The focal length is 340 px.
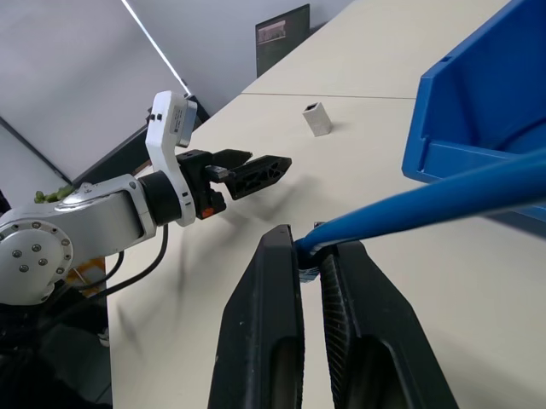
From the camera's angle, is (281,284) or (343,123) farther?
(343,123)

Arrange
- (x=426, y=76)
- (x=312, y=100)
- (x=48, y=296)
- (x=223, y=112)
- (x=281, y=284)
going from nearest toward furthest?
(x=281, y=284), (x=426, y=76), (x=48, y=296), (x=312, y=100), (x=223, y=112)

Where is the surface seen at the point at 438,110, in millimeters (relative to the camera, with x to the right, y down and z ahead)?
(94, -53, 186)

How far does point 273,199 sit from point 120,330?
0.191 metres

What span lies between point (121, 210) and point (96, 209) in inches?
0.77

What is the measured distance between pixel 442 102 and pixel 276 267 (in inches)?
6.47

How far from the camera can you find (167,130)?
0.928 ft

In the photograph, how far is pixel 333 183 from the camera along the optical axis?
0.296 metres

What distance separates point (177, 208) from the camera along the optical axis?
11.99 inches

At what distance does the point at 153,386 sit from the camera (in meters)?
0.247

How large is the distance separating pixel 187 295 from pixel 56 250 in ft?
0.360

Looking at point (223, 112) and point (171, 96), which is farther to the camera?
point (223, 112)

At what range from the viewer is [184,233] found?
382 millimetres

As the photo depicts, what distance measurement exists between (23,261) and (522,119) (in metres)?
0.359

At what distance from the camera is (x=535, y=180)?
0.041m

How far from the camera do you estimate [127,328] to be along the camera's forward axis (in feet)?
1.021

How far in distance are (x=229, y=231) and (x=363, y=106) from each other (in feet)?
0.653

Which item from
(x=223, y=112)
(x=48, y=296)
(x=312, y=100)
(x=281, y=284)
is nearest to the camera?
(x=281, y=284)

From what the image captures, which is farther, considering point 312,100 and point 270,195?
point 312,100

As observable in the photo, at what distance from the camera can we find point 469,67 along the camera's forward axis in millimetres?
188

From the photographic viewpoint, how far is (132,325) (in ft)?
1.022

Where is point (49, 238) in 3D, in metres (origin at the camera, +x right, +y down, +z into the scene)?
(-0.163, 0.025, 0.248)

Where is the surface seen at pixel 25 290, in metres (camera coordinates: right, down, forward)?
(-0.183, 0.064, 0.248)
